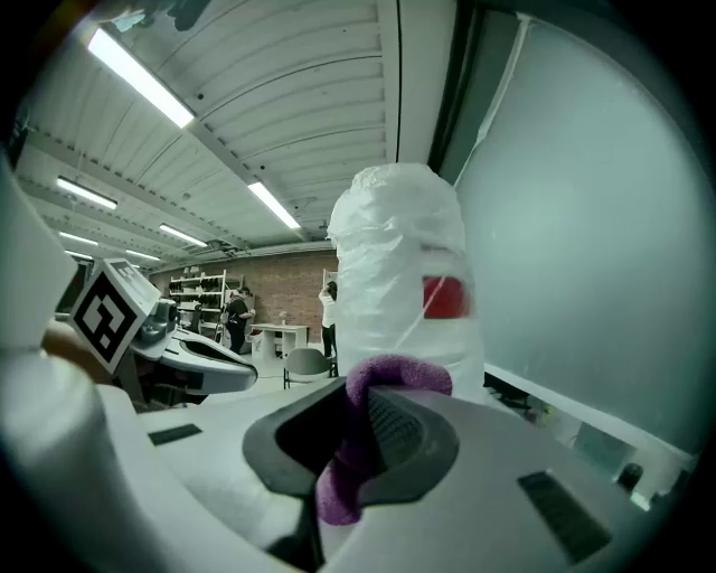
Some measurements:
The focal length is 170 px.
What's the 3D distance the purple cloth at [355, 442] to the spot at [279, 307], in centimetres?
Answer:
397.6 cm
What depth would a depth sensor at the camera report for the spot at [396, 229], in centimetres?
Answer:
19.0 cm
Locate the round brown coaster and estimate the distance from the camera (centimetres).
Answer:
not found
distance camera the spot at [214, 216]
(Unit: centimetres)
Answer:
249.1 cm
